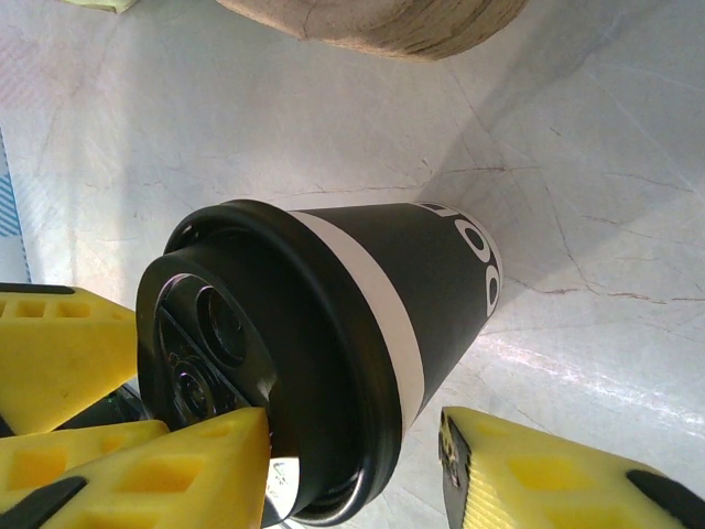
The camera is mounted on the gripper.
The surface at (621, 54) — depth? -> 14.1 cm
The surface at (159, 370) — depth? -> 12.4 cm
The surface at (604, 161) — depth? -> 15.1 cm
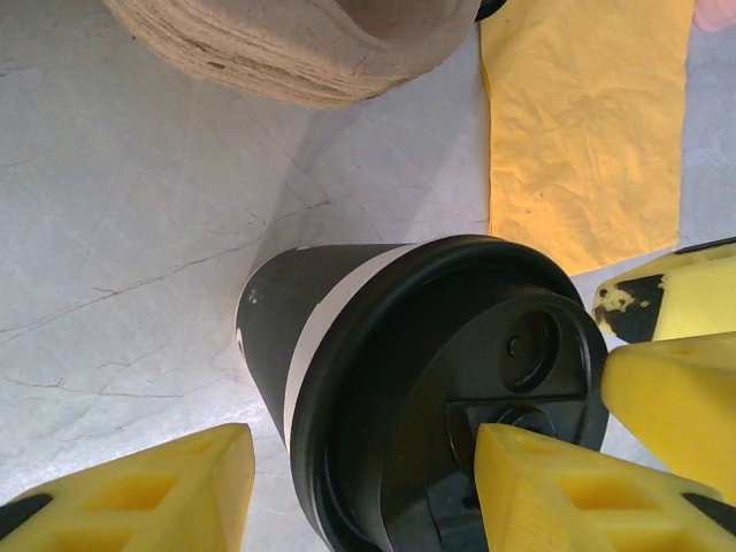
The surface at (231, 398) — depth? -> 20.0 cm
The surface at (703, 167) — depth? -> 36.8 cm
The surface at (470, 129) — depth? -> 24.4 cm
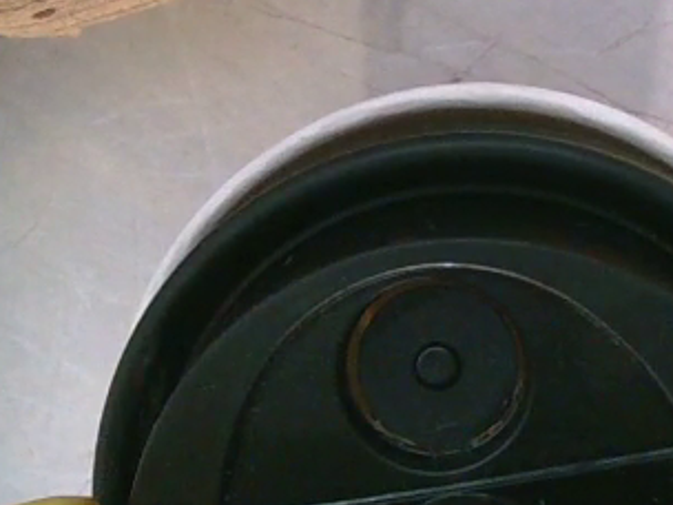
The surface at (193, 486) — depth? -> 9.0 cm
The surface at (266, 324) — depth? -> 8.5 cm
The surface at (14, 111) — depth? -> 23.1 cm
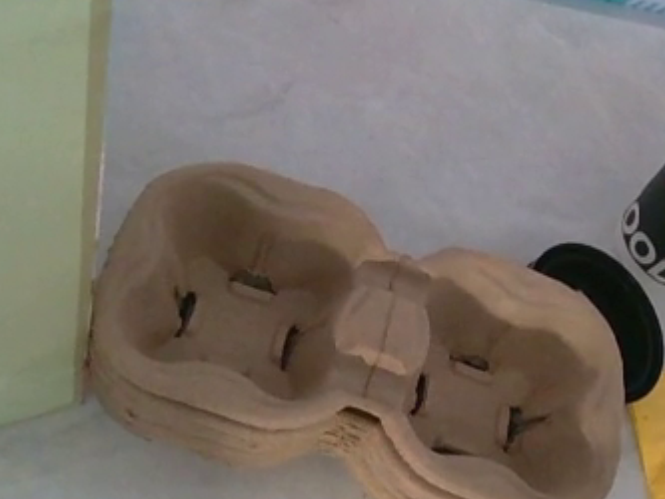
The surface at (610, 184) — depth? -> 50.9 cm
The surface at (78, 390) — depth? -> 32.6 cm
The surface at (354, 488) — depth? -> 36.1 cm
